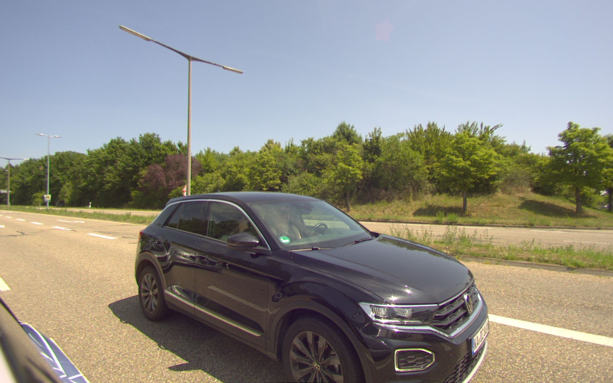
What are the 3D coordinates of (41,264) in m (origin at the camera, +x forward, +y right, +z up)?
(7.32, -5.99, -1.64)

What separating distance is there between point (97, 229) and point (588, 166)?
3232 cm

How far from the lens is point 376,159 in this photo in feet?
105

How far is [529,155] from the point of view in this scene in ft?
105

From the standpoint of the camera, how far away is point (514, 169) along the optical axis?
3144cm

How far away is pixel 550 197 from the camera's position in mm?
29552

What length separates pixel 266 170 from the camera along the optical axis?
34348 mm

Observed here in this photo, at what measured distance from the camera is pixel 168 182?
48717 millimetres

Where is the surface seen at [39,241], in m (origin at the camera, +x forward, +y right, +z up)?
(11.40, -9.39, -1.78)

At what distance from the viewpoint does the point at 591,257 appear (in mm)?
6471

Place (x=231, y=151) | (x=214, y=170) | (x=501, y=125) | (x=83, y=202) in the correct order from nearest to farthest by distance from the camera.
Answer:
(x=501, y=125) → (x=214, y=170) → (x=231, y=151) → (x=83, y=202)

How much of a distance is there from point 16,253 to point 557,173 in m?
31.6

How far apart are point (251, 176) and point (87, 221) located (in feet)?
52.0

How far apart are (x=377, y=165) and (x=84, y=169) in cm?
6328

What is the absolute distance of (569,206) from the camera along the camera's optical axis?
2734 cm

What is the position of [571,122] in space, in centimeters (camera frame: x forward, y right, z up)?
(2538, 2152, 528)

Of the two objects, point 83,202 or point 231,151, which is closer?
point 231,151

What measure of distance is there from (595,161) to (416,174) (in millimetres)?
12313

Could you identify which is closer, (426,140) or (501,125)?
(426,140)

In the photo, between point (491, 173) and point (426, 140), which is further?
point (426, 140)

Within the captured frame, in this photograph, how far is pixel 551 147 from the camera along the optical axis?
24984 millimetres

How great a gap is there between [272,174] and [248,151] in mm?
15974

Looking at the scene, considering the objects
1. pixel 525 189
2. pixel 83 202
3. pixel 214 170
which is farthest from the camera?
pixel 83 202
